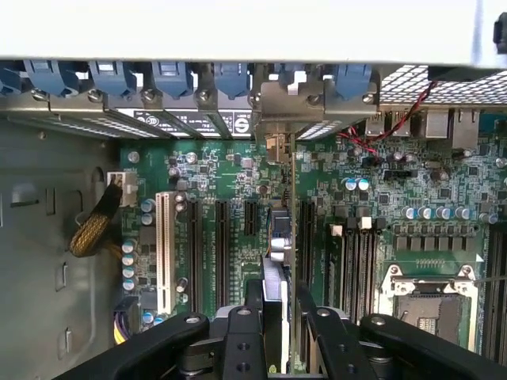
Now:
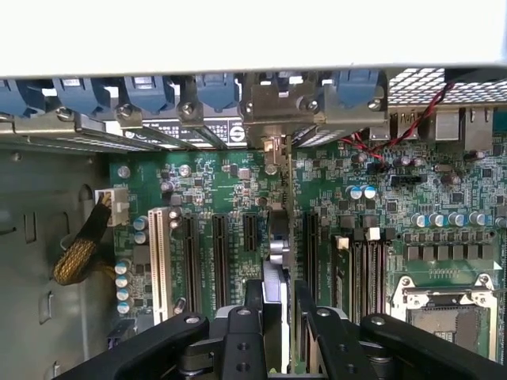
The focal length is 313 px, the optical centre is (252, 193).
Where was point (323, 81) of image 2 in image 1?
[324, 76]
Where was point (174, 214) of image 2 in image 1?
[180, 198]
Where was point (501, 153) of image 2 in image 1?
[486, 152]
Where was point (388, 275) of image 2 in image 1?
[378, 263]
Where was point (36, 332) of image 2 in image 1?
[52, 297]
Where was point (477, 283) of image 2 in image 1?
[460, 274]
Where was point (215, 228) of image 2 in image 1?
[218, 213]
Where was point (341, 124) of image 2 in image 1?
[338, 115]
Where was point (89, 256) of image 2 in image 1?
[102, 230]
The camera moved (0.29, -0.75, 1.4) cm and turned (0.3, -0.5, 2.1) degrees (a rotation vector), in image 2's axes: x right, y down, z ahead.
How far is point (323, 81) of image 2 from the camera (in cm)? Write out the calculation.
Same point in image 1: (324, 76)
Lens distortion: small
Corrected for the turn = (324, 76) rotated by (-0.3, 0.5, -2.1) degrees = (322, 75)
Shift in y = 75 - 81 = -6 px, too small to triangulate
Depth by eye ≈ 10.0 cm
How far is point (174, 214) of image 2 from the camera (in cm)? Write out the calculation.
Same point in image 1: (180, 198)
Lens distortion: small
Corrected for the turn = (180, 198) rotated by (-0.3, 0.5, -2.1) degrees = (183, 202)
Shift in y = 202 - 214 = -12 px
Pixels from centre = 202 - 193 = 9 px
Depth = (focal length * move down - pixels from centre * move ahead) / shift = (313 * (-0.75) - 9 * 1.4) / (-12) = (-234.75 - 12.6) / (-12) = -247.35 / (-12) = 20.6 cm
